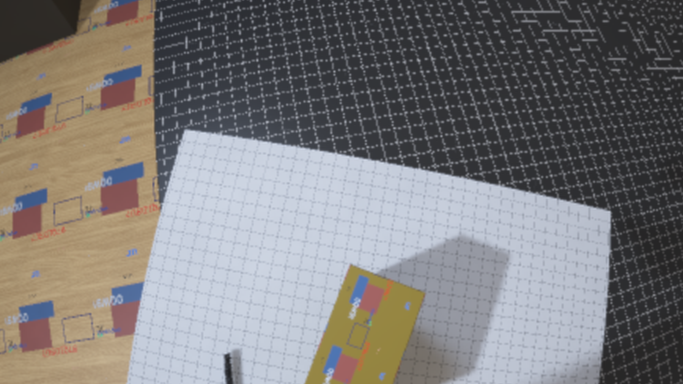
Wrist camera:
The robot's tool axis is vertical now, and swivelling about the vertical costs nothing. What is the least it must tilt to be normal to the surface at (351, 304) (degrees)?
0
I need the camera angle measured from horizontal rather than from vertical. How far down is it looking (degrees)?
72
